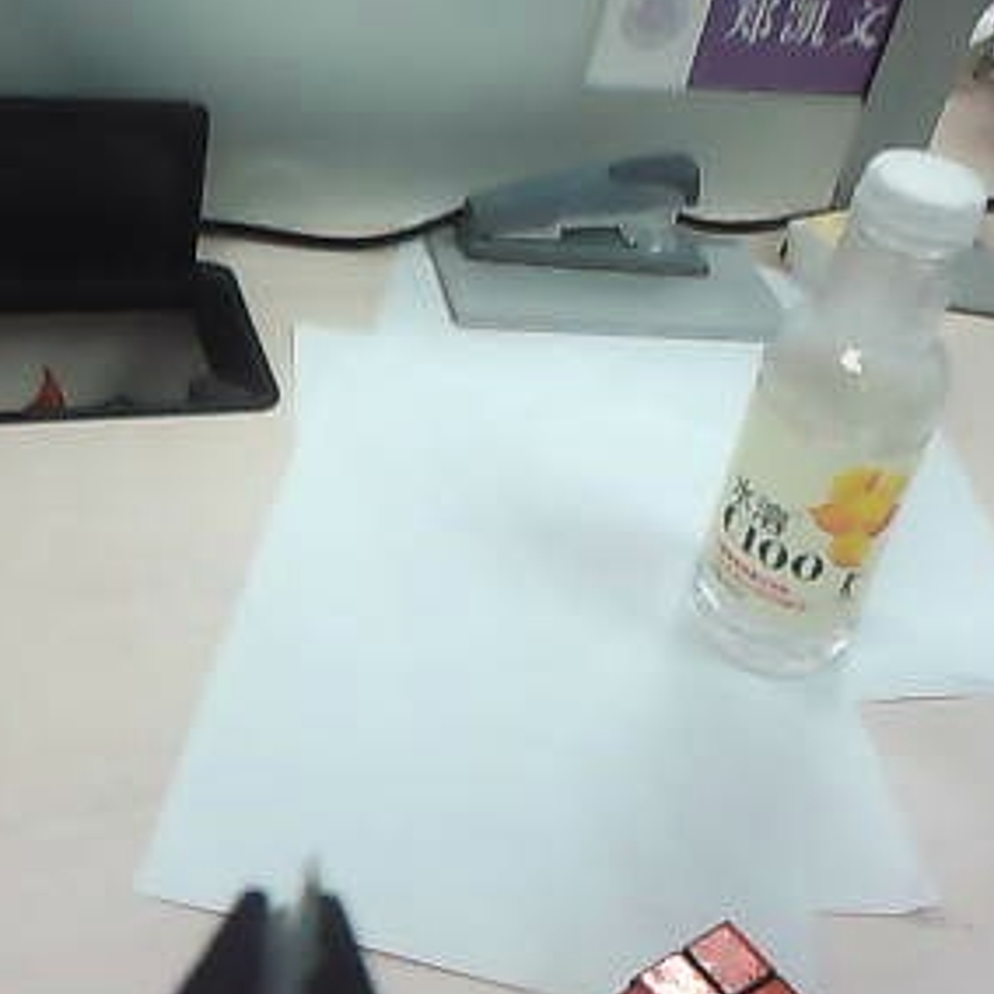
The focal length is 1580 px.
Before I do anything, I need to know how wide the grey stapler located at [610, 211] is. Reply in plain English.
A gripper closing on the grey stapler located at [610, 211] needs an opening of about 0.051m.

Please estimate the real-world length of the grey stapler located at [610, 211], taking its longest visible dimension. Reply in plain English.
The physical length of the grey stapler located at [610, 211] comes to roughly 0.113m.

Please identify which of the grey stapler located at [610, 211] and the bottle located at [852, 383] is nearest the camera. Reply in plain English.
Out of the grey stapler located at [610, 211] and the bottle located at [852, 383], closest to the camera is the bottle.

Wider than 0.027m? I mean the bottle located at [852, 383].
yes

